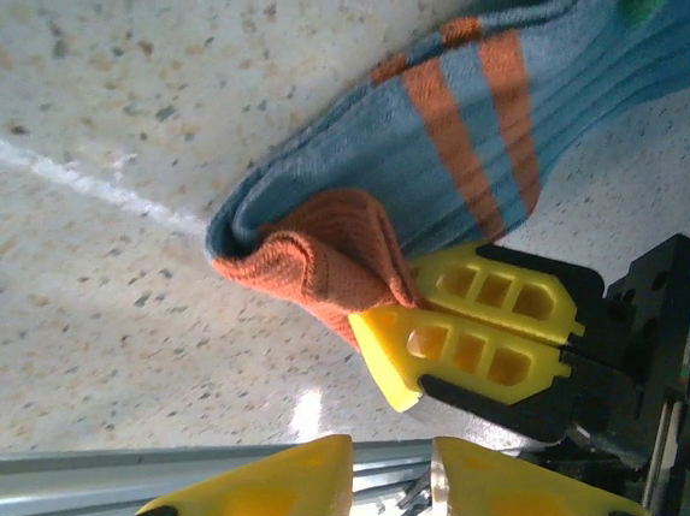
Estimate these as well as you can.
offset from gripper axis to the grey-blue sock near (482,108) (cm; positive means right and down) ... 2, -6
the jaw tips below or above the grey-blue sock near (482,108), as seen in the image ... below
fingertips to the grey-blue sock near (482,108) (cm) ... 9
